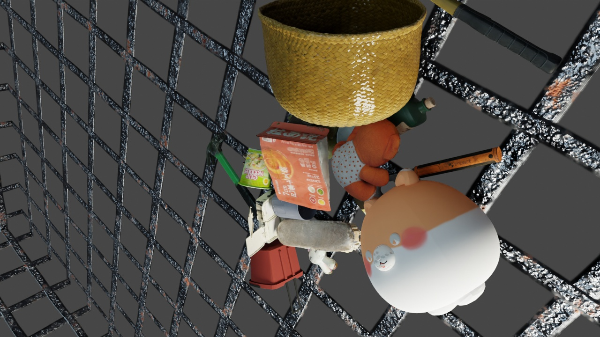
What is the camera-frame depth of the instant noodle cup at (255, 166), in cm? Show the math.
Edges: (255, 149), (255, 188)
Physical span across the line of sight: about 11.3 cm
Span in pixels = 188 - 149 = 39 px
Focal length: about 430 px
Distance from the camera = focal length * physical span / span in pixels = 430 * 11.3 / 39 = 124.6 cm
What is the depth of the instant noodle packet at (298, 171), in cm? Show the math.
Edges: (297, 123), (297, 205)
Physical span across the line of sight: about 20.2 cm
Span in pixels = 205 - 123 = 82 px
Distance from the camera = focal length * physical span / span in pixels = 430 * 20.2 / 82 = 105.9 cm
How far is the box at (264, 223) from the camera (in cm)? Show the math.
Edges: (271, 190), (249, 257)
Physical span across the line of sight: about 20.1 cm
Span in pixels = sqrt((271 - 249)^2 + (257 - 190)^2) = 71 px
Distance from the camera = focal length * physical span / span in pixels = 430 * 20.1 / 71 = 121.7 cm
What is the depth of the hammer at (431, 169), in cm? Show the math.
Edges: (376, 188), (502, 151)
Physical span across the line of sight: about 28.6 cm
Span in pixels = sqrt((502 - 376)^2 + (188 - 151)^2) = 131 px
Distance from the camera = focal length * physical span / span in pixels = 430 * 28.6 / 131 = 93.9 cm
